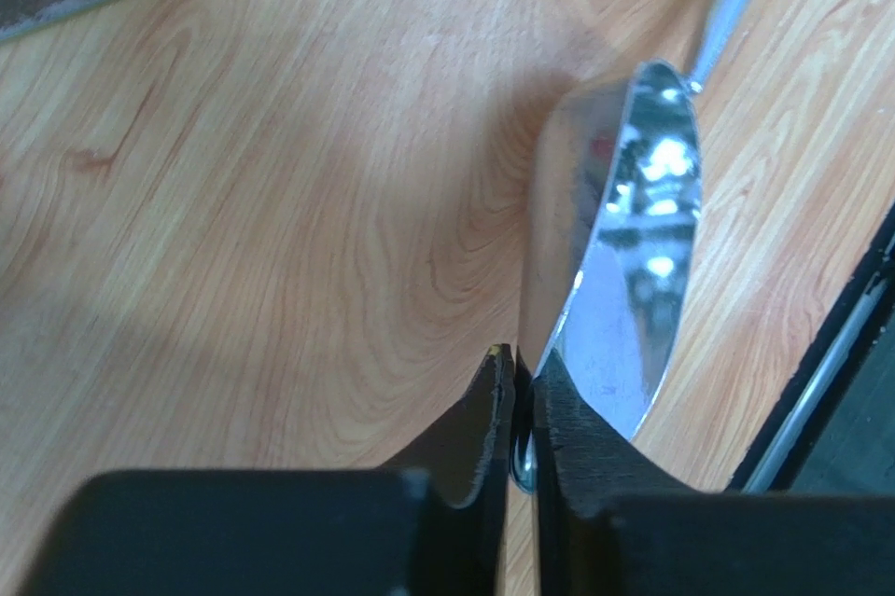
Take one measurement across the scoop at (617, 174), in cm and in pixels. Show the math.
True size ≈ 4.5 cm
Edges: (535, 155), (701, 194)
Apparent size = √((701 - 535)² + (194 - 155)²) = 171 px
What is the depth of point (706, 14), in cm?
20.1
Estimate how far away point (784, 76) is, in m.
0.223
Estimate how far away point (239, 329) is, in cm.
16.1
